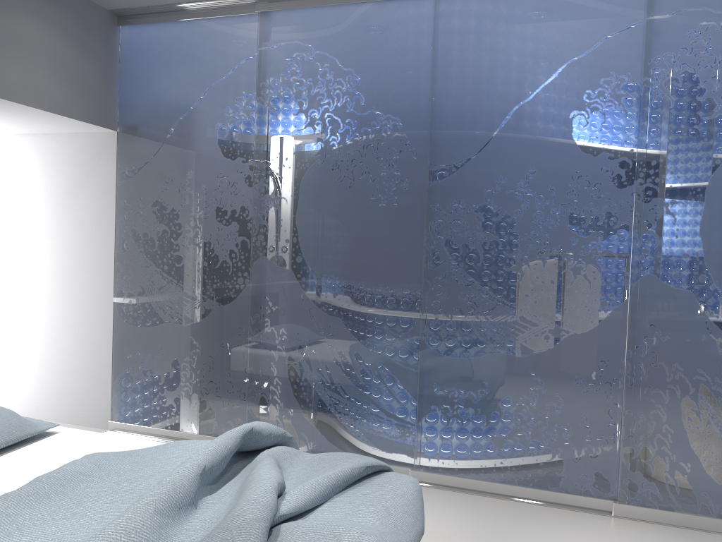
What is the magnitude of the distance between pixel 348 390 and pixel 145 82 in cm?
235

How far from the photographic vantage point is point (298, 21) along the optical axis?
3654mm

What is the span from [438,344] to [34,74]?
268 centimetres

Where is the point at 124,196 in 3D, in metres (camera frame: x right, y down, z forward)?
(-1.55, -0.49, 4.10)

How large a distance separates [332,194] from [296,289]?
1.97 ft

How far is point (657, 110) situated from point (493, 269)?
1102 millimetres

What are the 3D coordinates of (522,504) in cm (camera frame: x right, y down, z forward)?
(84, 121, 324)

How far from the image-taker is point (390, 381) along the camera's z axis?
11.6ft

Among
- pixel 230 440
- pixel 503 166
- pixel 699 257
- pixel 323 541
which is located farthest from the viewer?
pixel 503 166

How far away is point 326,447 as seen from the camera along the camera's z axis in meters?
3.67

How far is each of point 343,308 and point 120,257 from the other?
62.9 inches

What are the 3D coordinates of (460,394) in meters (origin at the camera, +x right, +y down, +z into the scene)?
(0.54, 0.67, 3.39)

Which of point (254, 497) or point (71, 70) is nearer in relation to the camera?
point (254, 497)

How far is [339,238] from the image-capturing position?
361cm

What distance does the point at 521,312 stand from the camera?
3274 millimetres

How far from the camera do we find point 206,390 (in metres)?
3.94

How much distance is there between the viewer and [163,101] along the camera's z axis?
3989mm

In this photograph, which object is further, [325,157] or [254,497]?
[325,157]

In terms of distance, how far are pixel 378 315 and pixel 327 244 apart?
19.9 inches

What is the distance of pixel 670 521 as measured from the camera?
3.05m

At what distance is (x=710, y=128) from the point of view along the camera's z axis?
2.95 metres

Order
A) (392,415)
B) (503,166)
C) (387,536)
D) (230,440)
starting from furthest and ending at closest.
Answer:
(392,415)
(503,166)
(230,440)
(387,536)

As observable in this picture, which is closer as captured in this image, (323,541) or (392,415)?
(323,541)
